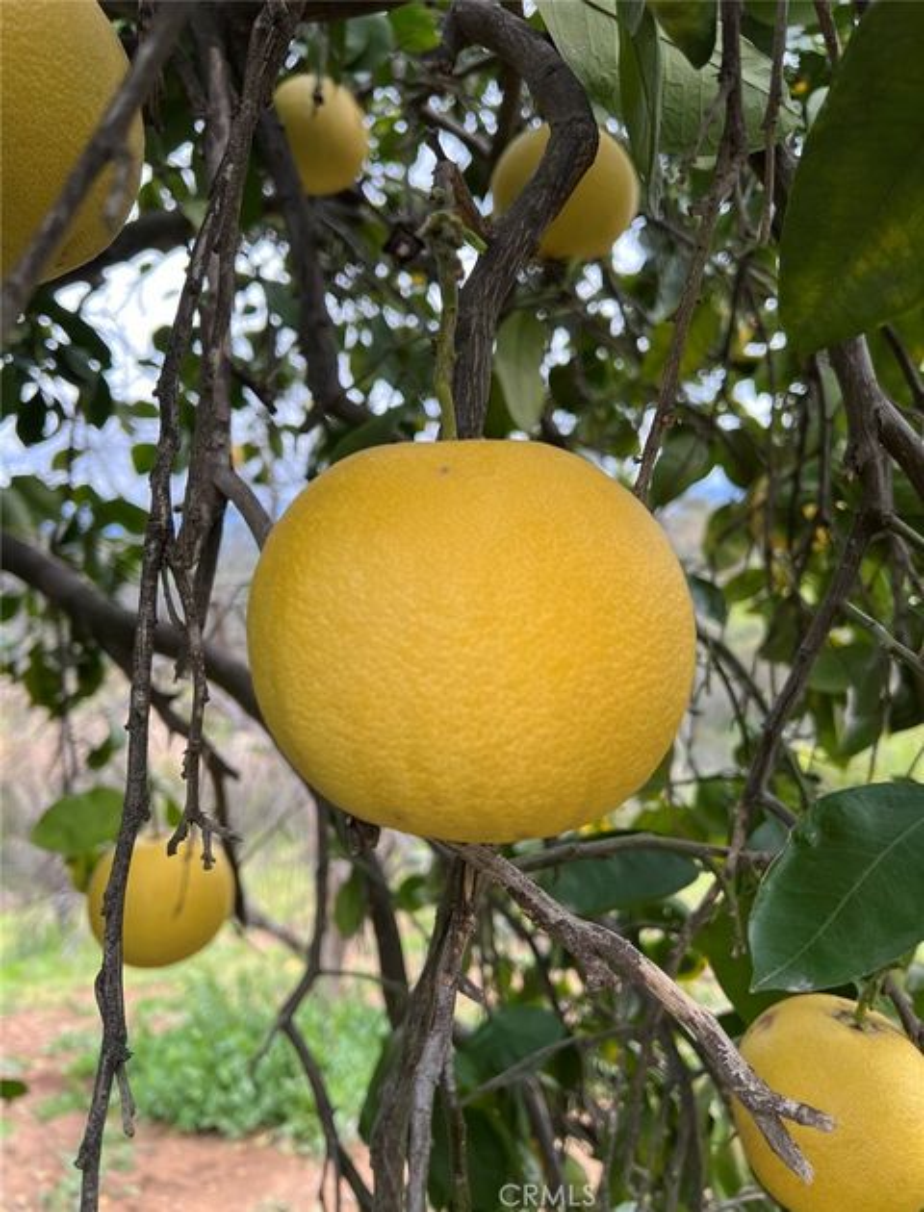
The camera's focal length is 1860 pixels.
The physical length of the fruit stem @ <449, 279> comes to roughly 0.08 m.
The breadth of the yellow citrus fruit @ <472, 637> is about 0.13 m.
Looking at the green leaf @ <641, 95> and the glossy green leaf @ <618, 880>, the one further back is the glossy green leaf.
